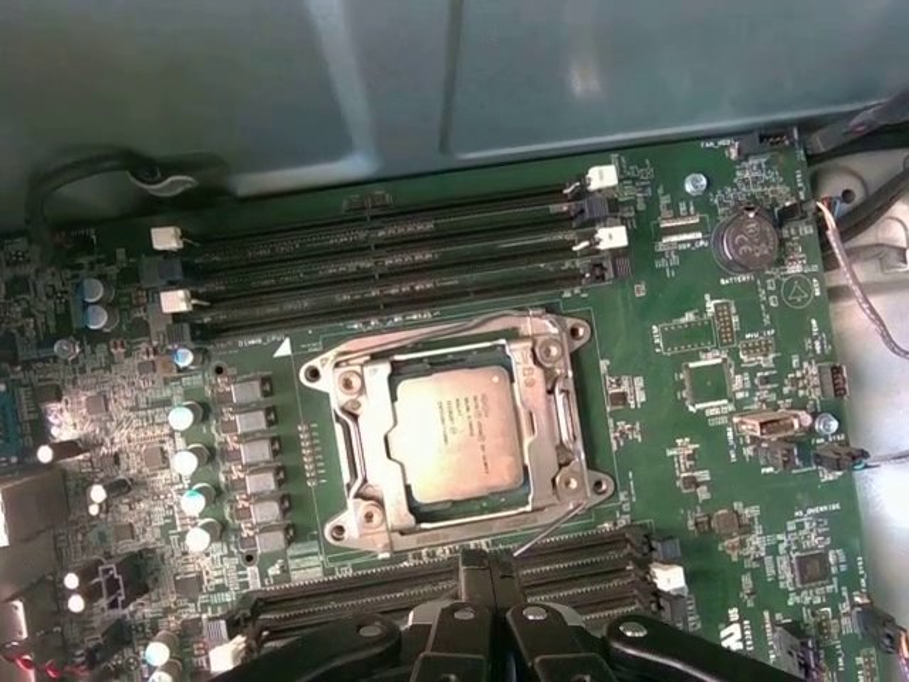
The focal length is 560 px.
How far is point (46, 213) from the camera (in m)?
0.180
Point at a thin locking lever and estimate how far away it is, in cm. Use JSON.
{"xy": [553, 524], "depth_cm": 19.9}
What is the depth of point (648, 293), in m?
0.203
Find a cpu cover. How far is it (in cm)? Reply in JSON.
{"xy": [372, 456], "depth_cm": 19.1}
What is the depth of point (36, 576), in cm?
17.9
